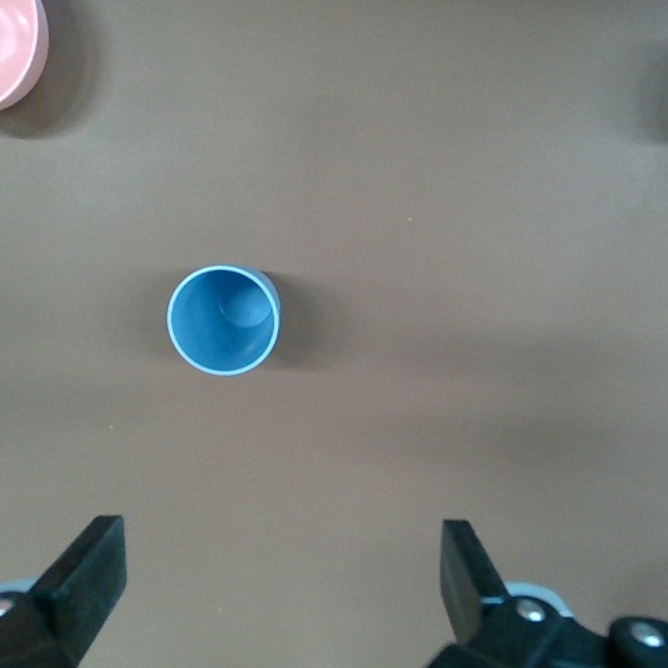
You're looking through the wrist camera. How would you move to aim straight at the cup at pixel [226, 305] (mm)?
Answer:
Left: 73 millimetres, then up: 50 millimetres
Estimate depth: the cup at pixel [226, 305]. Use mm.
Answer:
482 millimetres
